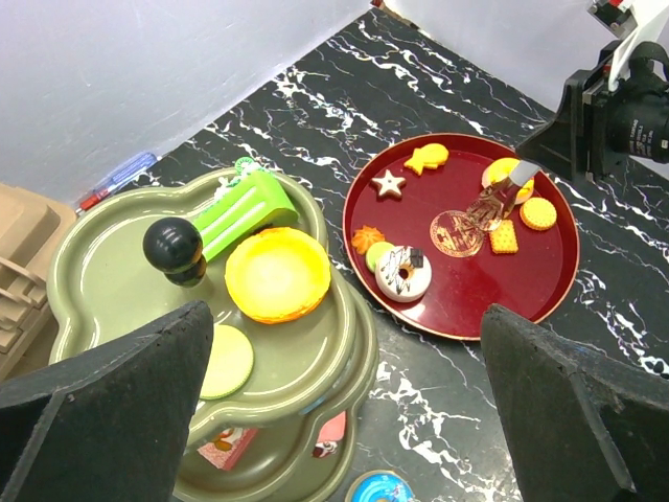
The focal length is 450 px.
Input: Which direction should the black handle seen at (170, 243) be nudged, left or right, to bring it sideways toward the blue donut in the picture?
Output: right
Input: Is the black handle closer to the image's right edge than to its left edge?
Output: no
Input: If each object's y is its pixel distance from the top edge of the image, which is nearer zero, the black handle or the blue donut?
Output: the black handle
